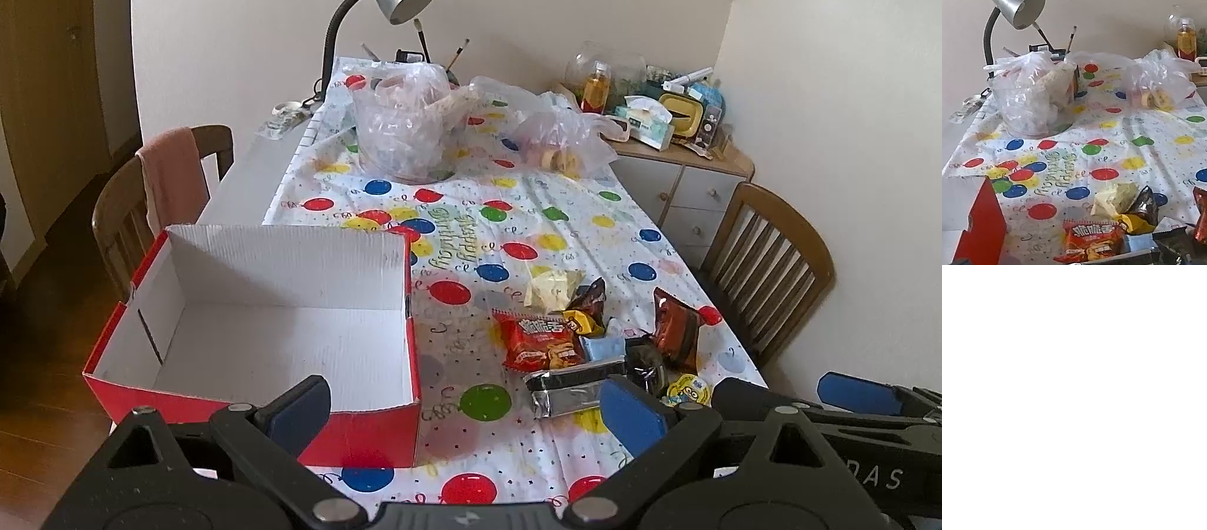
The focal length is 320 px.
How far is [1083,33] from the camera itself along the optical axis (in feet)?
3.834

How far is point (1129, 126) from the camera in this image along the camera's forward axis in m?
0.758

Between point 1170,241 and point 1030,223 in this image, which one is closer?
point 1170,241

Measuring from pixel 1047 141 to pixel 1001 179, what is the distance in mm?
151

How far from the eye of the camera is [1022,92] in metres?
0.729

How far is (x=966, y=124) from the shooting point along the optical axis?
37.28 inches

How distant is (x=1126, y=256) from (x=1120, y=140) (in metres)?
0.356

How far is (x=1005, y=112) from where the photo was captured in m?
0.768

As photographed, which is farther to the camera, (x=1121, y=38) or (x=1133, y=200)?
(x=1121, y=38)

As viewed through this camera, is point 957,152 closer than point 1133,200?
No

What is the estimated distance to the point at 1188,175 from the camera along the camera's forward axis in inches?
21.93

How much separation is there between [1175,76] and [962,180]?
549mm

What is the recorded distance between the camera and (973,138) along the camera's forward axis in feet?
2.657

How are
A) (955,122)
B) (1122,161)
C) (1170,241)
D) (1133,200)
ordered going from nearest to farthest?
(1170,241), (1133,200), (1122,161), (955,122)

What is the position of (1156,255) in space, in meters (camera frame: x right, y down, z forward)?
(0.100, 0.146, 0.362)

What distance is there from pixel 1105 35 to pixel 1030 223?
861 millimetres

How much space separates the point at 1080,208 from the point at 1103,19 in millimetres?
838

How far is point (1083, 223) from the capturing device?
447 mm

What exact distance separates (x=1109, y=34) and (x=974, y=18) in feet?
1.650

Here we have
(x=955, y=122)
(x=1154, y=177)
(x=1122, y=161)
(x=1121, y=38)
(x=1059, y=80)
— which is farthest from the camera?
(x=1121, y=38)

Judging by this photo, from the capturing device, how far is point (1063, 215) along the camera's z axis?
0.508 meters

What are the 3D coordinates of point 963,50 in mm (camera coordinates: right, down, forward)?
(-423, -329, 1173)

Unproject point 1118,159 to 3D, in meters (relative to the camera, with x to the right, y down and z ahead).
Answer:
(0.087, 0.052, 0.634)
